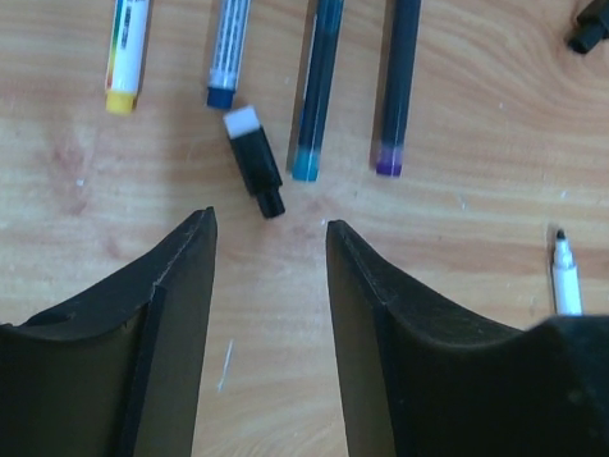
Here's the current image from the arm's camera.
Q1. Trading the positions of the blue-ended pen @ (312, 118) and the white pen @ (563, 269), which of them, the white pen @ (563, 269) or the blue-ended pen @ (312, 118), moves to the right?
A1. the blue-ended pen

Q2. If y coordinates were measured upward from the bottom edge of the photo, which of the white pen @ (563, 269) or the blue-ended pen @ (312, 118) would have the larger y?
A2. the blue-ended pen

Q3. Copying the photo's arrangement of the white pen @ (563, 269) and the black pen cap @ (247, 137) onto a shelf, which side would the black pen cap @ (247, 137) occupy, left or right?
A3. left

